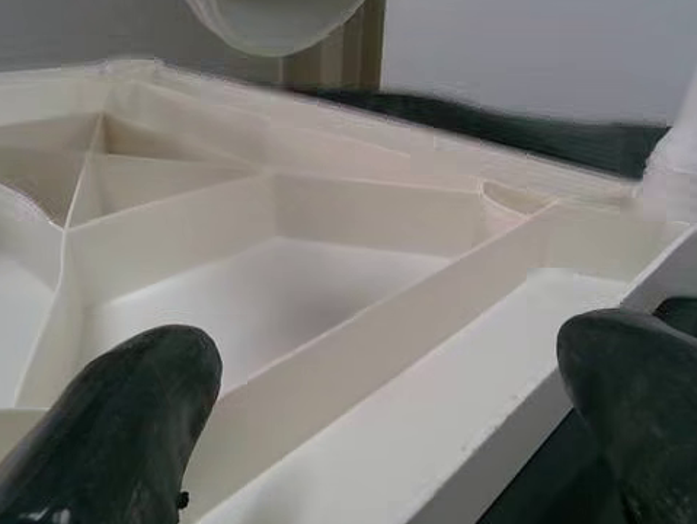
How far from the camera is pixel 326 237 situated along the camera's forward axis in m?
0.27

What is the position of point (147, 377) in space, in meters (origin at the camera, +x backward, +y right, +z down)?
(-0.076, -0.027, 0.015)

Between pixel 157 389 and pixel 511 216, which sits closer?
pixel 157 389

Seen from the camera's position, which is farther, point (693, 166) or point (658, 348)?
point (693, 166)

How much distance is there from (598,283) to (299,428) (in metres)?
0.14

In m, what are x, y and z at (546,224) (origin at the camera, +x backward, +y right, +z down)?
(-0.228, 0.077, -0.014)

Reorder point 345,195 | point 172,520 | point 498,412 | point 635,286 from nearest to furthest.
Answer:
point 172,520 → point 498,412 → point 635,286 → point 345,195

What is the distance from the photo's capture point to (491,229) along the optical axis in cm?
24.2

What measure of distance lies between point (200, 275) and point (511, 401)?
14.6 centimetres

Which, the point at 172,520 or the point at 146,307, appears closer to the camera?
the point at 172,520

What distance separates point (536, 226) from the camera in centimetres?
22.5

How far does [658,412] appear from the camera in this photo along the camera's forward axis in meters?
0.07

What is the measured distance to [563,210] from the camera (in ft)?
0.75

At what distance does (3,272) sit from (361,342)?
0.517ft

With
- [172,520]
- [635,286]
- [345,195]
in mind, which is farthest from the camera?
[345,195]

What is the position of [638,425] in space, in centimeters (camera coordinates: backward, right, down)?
(-7.4, 3.7, 2.1)

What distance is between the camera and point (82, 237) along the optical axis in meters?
0.22

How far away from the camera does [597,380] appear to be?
0.09 metres

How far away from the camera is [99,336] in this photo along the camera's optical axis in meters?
0.20

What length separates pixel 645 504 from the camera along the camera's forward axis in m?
0.07

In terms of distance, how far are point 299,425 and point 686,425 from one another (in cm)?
9.4

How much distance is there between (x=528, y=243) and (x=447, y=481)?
129mm

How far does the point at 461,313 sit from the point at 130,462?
0.14 metres
